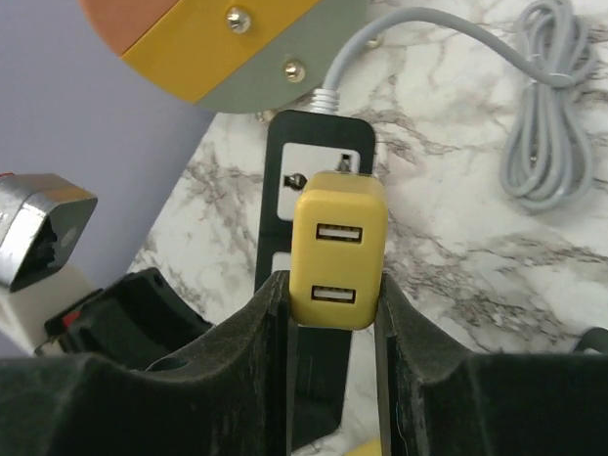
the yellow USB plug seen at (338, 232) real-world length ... 4.5 centimeters
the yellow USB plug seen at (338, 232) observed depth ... 11.5 centimeters
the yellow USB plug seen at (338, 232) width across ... 2.5 centimeters
